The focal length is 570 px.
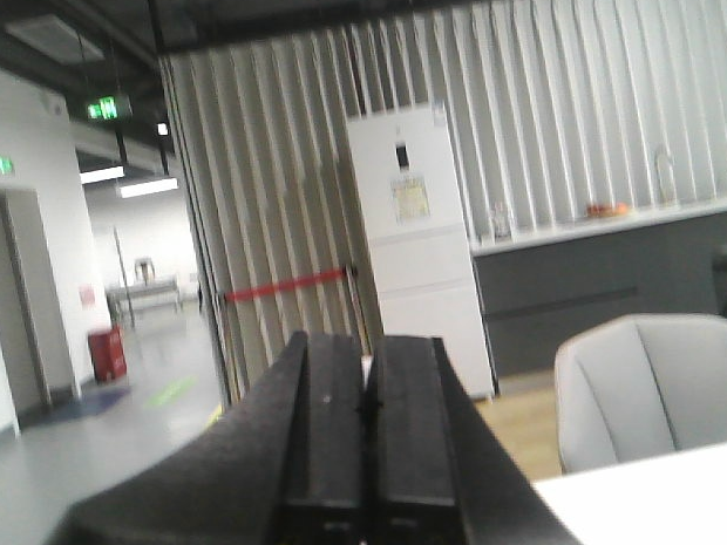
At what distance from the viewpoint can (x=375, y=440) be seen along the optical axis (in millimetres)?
85

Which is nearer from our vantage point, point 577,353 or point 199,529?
point 199,529

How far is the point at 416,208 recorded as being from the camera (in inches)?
130.28

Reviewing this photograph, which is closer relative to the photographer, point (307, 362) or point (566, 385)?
point (307, 362)

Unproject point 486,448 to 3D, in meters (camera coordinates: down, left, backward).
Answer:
(0.025, -0.017, -0.082)

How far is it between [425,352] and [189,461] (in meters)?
0.047

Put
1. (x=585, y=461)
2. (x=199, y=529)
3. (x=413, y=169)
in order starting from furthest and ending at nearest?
1. (x=413, y=169)
2. (x=585, y=461)
3. (x=199, y=529)

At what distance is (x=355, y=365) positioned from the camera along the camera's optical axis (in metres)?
0.104

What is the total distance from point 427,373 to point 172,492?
1.81 inches

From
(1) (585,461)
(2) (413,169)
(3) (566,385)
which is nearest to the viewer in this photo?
(1) (585,461)

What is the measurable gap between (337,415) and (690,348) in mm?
1200

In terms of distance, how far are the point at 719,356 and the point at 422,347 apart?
3.867 feet

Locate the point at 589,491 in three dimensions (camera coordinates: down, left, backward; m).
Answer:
(0.323, -0.334, -0.869)

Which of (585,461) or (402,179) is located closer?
(585,461)

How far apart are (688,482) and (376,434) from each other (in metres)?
0.930

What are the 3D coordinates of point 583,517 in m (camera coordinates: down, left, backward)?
(0.334, -0.301, -0.806)

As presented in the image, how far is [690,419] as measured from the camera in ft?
3.558

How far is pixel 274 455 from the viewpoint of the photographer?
0.249 feet

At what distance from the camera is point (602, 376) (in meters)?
1.108

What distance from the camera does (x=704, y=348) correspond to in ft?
3.597

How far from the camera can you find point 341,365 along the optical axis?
4.09 inches

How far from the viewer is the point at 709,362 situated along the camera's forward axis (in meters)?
1.083

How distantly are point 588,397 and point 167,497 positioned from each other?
1.128m
